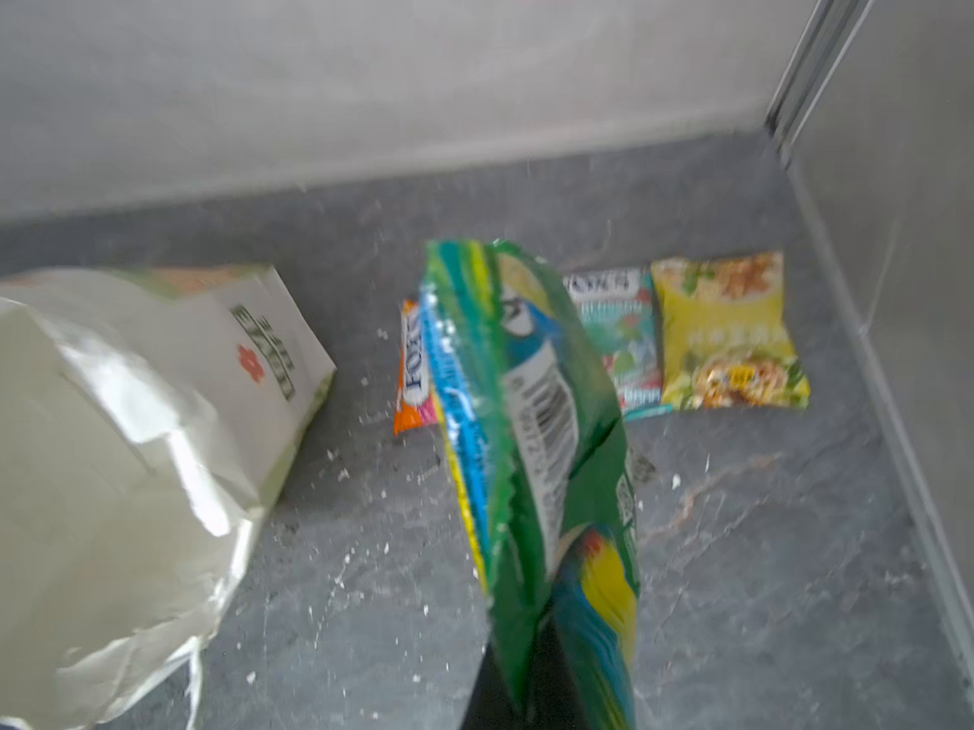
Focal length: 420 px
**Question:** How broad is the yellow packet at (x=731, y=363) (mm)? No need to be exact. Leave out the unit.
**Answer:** 105

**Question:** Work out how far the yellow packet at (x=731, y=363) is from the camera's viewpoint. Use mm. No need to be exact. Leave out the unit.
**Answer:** 374

